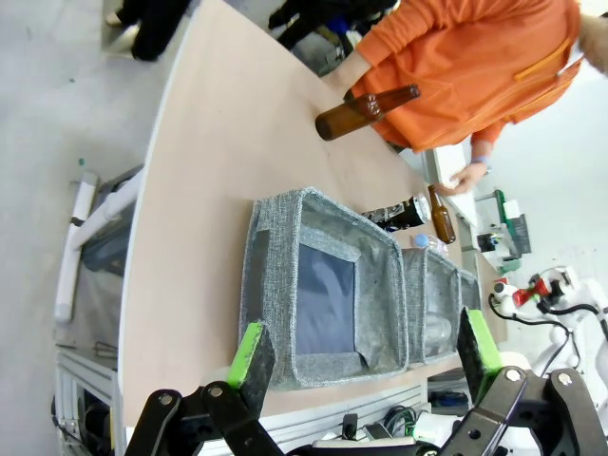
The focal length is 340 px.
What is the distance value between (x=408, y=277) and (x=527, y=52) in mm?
577

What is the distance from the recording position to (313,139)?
59.9 cm

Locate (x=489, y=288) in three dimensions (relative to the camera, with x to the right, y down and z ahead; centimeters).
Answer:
(119.9, 35.7, 198.7)

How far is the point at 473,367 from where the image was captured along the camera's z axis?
0.11 meters

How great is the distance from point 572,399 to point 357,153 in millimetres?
691

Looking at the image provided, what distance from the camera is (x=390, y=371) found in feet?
1.63

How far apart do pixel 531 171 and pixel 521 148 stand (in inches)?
8.52

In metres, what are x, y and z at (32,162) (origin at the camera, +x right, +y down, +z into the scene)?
(-0.900, -0.233, 0.875)

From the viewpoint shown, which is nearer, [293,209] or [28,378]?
[293,209]

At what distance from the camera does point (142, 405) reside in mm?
276

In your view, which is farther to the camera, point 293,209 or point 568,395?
point 293,209

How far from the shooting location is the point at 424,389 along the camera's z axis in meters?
1.09

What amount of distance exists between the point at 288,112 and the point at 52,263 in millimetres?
890

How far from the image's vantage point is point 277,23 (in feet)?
5.89

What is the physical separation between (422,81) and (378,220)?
0.36 m

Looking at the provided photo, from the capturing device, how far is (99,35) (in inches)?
43.70

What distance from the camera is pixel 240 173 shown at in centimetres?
44.7

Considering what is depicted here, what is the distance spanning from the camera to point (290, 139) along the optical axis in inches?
21.47

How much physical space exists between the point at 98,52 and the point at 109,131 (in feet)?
1.24

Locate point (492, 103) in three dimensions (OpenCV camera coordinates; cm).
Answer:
(45.1, -31.1, 69.9)

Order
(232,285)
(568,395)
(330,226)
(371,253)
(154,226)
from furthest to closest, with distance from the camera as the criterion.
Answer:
(371,253) → (330,226) → (232,285) → (154,226) → (568,395)

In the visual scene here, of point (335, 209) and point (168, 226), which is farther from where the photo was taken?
point (335, 209)

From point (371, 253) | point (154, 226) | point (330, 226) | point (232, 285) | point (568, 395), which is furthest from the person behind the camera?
point (371, 253)
